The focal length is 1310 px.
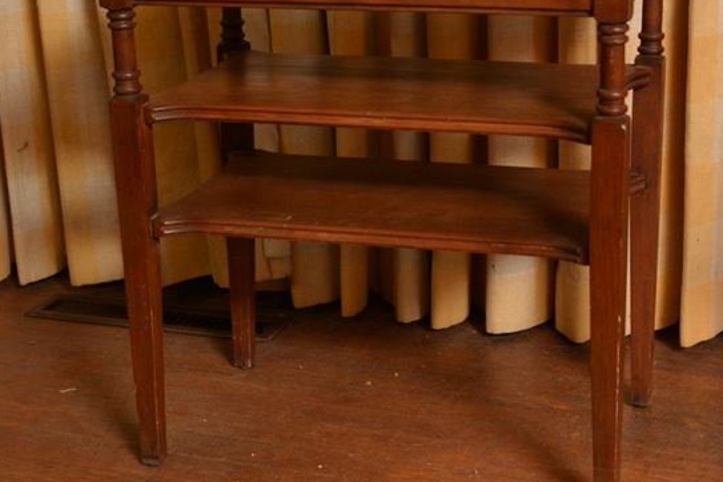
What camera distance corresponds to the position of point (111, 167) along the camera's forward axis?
2.81m

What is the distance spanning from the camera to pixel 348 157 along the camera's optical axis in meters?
2.37

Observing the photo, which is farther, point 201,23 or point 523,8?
point 201,23

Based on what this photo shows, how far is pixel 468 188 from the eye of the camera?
84.7 inches

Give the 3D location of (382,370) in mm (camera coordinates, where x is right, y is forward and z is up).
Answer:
(40, 2438, -240)

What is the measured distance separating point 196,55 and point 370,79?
26.2 inches

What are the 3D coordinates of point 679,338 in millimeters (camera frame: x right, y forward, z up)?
(604, 2480, -186)

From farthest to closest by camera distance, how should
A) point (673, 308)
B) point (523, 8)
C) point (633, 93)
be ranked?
point (673, 308)
point (633, 93)
point (523, 8)

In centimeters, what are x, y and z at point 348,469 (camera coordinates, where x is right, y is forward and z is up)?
(-2, 212, -37)

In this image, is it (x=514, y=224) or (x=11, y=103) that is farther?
(x=11, y=103)

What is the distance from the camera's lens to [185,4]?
191cm

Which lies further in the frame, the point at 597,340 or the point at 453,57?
the point at 453,57

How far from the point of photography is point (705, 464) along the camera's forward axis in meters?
2.08

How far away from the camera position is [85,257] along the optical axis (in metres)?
2.87

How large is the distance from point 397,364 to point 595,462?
0.59 metres

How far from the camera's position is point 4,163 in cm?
290

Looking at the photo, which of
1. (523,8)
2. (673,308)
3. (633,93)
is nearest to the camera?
(523,8)

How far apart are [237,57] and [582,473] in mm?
915

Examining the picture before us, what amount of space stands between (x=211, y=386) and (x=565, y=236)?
82 cm

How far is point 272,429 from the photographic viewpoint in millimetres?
2255

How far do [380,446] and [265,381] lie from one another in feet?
1.08

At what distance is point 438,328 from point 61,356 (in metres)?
0.73

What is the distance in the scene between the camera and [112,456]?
7.22 ft
